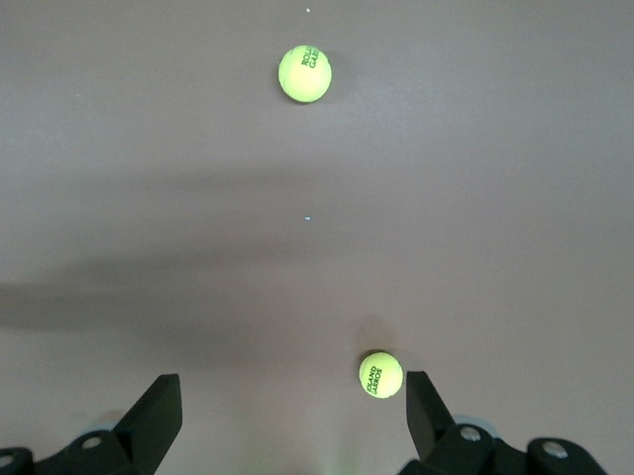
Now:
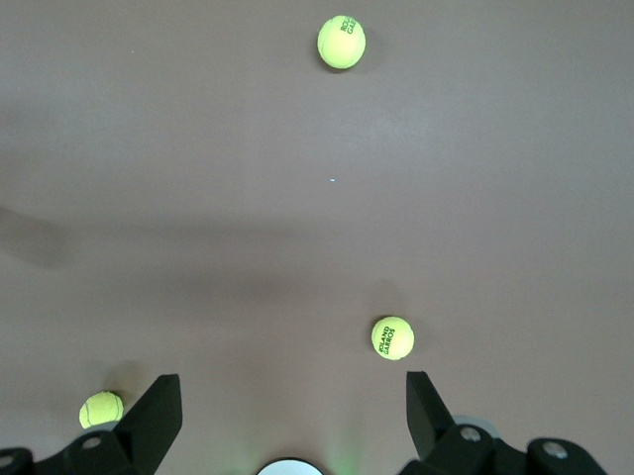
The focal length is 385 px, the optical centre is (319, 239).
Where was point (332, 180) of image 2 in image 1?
[307, 218]
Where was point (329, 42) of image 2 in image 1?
[291, 76]
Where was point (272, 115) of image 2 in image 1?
[237, 154]
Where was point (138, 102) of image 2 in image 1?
[91, 149]
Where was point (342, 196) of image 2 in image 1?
[319, 234]
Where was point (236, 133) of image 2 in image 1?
[200, 175]
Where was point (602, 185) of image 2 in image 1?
[594, 205]
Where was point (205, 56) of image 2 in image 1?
[158, 95]
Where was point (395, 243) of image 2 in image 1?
[378, 278]
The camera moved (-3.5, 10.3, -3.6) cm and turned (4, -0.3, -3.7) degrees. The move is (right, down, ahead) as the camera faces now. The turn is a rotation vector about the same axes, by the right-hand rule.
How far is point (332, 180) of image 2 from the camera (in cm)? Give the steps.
Same point in image 1: (307, 218)
Lens distortion: small
Corrected for the turn = (307, 218) rotated by (-4, 0.3, 3.7) degrees = (310, 244)
Disparity in y = 244 - 180 = 64 px
Pixels from centre = 244 - 239 = 5 px
Depth = (focal length * move down - pixels from centre * move ahead) / disparity = (385 * 10.3 - 5 * (-3.6)) / 64 = (3965.5 - (-18)) / 64 = 3983.5 / 64 = 62.2 cm
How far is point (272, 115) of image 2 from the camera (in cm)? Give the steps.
Same point in image 1: (237, 154)
Lens distortion: small
Corrected for the turn = (237, 154) rotated by (-4, 0.3, 3.7) degrees = (245, 177)
Disparity in y = 177 - 115 = 62 px
Pixels from centre = 177 - 239 = -62 px
Depth = (focal length * move down - pixels from centre * move ahead) / disparity = (385 * 10.3 - (-62) * (-3.6)) / 62 = (3965.5 - 223.2) / 62 = 3742.3 / 62 = 60.4 cm
